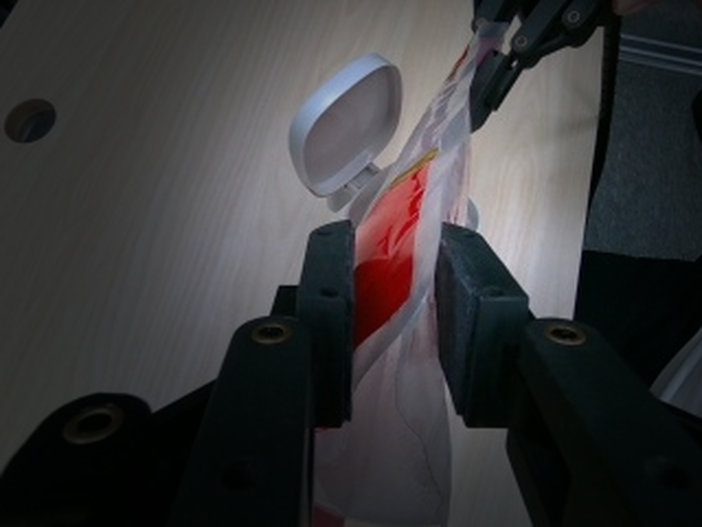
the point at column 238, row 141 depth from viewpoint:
43.6 centimetres
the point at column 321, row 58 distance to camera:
46.2 centimetres
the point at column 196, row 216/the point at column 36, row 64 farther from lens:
the point at column 36, row 64
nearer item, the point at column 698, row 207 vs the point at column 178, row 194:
the point at column 178, row 194
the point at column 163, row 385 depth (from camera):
36.8 centimetres
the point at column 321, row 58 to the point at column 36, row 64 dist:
28.4 centimetres
